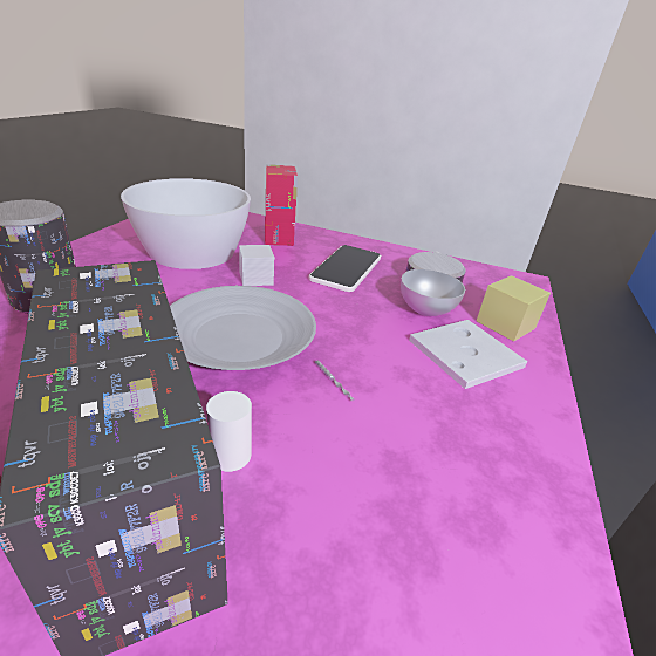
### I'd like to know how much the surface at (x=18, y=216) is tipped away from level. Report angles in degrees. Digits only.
2

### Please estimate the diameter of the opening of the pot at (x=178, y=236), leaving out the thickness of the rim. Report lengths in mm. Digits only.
169

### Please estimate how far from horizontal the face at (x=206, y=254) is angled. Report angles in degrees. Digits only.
69

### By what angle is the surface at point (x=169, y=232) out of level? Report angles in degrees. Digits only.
76

